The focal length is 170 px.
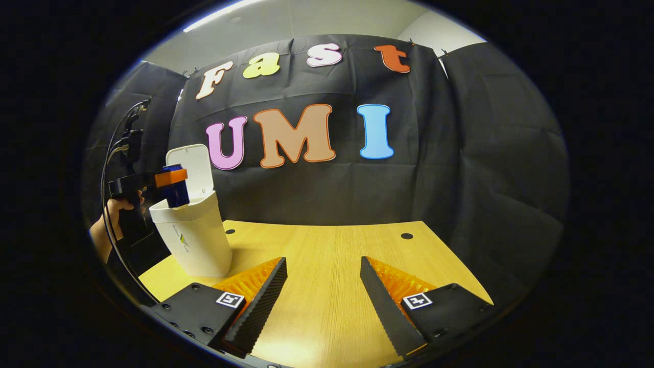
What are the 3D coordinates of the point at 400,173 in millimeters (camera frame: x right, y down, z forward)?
(344, -137, 698)

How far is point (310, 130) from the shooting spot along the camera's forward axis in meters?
0.670

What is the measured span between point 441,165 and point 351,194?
18.84 inches

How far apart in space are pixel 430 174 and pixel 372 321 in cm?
73.1

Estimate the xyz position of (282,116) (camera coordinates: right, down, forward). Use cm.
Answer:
(-18.6, -42.7, 65.5)

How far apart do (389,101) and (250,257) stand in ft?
3.023

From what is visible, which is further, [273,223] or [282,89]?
[273,223]

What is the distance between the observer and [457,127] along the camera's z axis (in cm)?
57.2

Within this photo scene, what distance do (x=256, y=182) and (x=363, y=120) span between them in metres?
0.592

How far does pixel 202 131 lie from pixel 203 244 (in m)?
0.735

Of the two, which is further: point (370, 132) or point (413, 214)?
point (413, 214)

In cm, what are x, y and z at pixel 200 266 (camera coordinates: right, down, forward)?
(-38.1, 23.1, 37.3)

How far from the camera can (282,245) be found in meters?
0.635

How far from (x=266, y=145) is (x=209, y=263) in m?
0.603

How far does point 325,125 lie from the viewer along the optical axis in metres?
0.658

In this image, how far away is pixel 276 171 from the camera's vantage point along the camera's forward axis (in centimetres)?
74.9

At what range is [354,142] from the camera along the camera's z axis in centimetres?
67.2

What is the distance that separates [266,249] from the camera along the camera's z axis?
601 mm

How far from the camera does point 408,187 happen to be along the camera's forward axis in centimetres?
71.6

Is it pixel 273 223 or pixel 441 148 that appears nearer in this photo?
pixel 441 148

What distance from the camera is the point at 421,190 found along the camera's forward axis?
0.715 m
